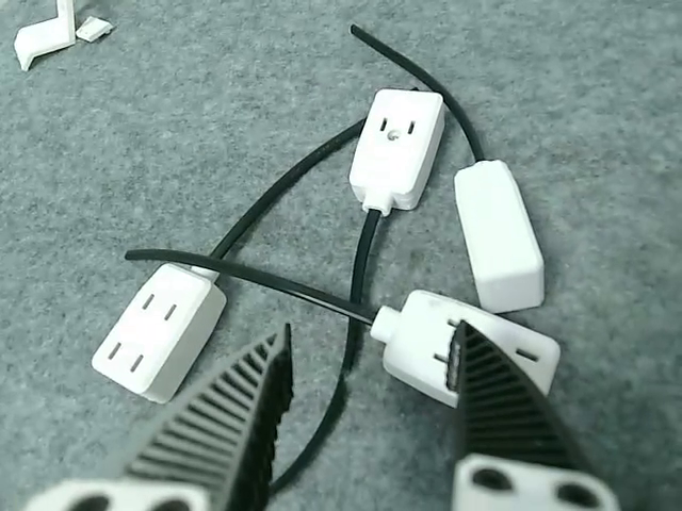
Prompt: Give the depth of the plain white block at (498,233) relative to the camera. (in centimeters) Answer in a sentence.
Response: From the lens, the plain white block at (498,233) is about 15.7 cm away.

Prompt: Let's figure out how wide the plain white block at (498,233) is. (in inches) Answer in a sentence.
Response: The span of the plain white block at (498,233) from edge to edge is 0.8 in.

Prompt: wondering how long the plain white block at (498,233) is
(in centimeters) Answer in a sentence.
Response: The overall length of the plain white block at (498,233) works out to 5.4 cm.

